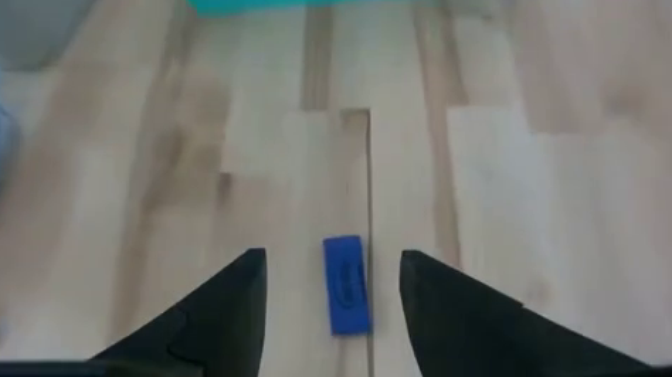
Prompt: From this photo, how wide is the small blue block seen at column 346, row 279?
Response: 17 mm.

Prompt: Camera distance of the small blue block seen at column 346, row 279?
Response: 218 mm.

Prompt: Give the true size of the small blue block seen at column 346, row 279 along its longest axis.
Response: 47 mm.

